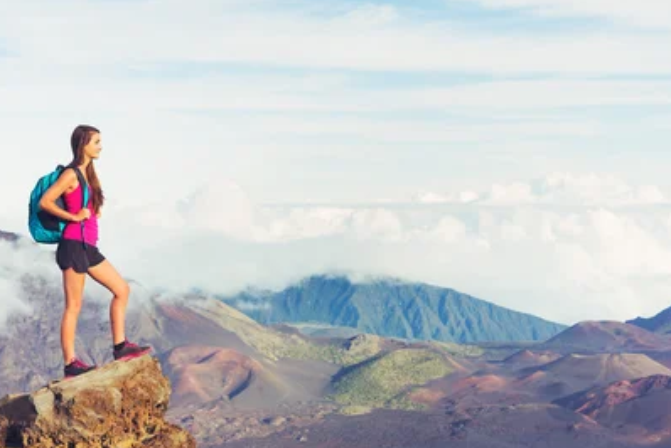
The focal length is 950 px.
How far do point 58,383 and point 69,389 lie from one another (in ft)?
0.92

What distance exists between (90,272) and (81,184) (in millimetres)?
1147

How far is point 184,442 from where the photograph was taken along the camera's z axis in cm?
1133

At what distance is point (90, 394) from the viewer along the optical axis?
1068 centimetres

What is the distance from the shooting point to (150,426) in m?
11.3

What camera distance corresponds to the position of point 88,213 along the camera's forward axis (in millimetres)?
10641

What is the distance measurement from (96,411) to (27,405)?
770mm

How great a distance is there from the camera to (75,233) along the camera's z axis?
429 inches

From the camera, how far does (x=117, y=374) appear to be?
1107 cm

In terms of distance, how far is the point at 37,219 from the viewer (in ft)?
35.6

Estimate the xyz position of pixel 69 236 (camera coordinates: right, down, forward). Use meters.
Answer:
(-3.06, 0.15, 10.89)

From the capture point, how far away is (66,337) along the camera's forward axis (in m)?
11.3

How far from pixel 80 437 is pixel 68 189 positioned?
109 inches

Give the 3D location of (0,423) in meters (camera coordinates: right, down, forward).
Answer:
(-3.79, 2.26, 10.66)

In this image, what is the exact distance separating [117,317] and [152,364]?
74 centimetres

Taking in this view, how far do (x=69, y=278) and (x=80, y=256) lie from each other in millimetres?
317

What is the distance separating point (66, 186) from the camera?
415 inches

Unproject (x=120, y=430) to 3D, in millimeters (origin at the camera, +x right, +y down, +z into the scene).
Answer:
(-2469, 2372, 10855)
